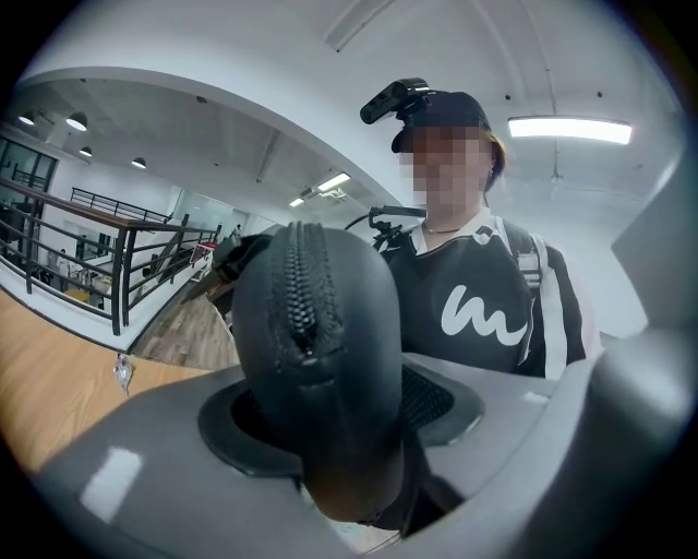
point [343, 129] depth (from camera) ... 1331 millimeters
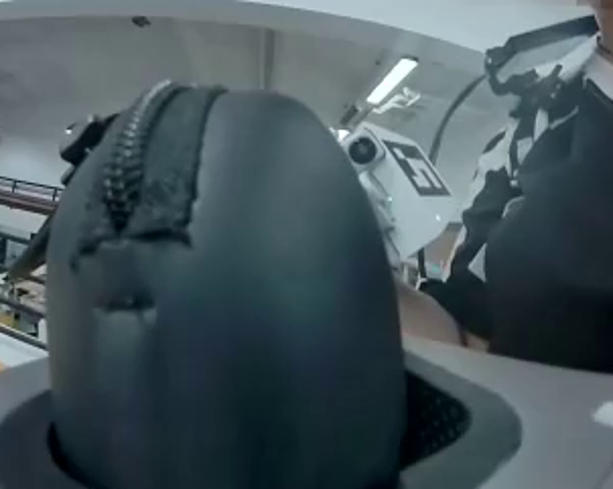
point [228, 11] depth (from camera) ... 1305 millimeters
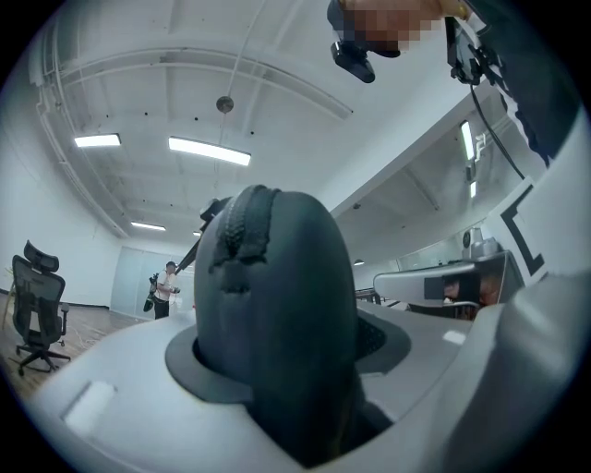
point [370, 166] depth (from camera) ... 1476 millimeters
